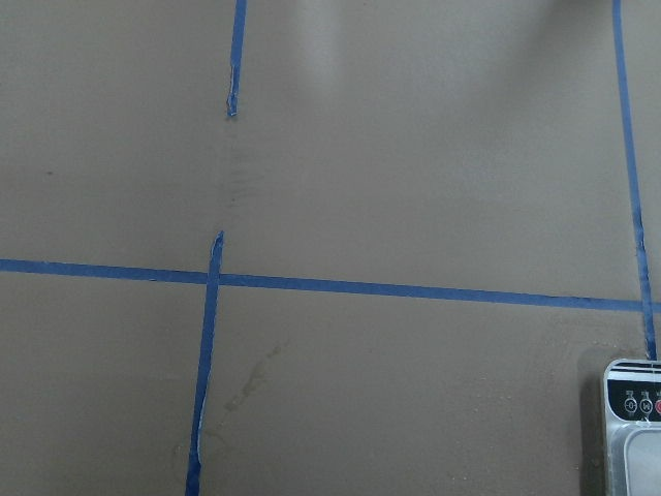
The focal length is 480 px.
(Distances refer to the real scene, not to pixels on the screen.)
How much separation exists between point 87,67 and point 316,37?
21.2 cm

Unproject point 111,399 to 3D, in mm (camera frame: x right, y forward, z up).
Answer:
(-172, 376, -116)

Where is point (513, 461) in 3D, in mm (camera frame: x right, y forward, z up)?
(155, 406, -178)

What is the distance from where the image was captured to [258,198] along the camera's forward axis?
16.73 inches

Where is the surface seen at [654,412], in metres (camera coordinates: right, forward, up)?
(0.277, 0.410, -0.139)

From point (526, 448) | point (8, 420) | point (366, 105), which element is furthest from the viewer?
point (366, 105)

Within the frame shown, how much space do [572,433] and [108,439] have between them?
1.264 ft

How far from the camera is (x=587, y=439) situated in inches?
16.48

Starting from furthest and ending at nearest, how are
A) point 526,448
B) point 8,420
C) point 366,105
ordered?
1. point 366,105
2. point 526,448
3. point 8,420

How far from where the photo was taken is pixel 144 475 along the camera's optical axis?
1.205 feet

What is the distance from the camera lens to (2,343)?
14.70 inches

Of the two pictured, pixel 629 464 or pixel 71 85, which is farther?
pixel 71 85

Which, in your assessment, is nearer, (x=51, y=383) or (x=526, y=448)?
(x=51, y=383)

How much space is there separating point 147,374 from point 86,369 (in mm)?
47

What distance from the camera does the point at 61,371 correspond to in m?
0.375

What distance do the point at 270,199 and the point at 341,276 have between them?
9.3cm

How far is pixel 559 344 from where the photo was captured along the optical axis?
17.05 inches

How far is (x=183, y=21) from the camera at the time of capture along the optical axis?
1.479 ft

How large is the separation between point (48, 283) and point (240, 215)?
16.3 cm

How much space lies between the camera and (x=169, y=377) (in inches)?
15.15

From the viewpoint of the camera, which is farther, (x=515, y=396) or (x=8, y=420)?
(x=515, y=396)

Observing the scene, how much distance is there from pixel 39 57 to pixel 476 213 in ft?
1.375

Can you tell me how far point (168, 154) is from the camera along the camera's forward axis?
42.3 cm
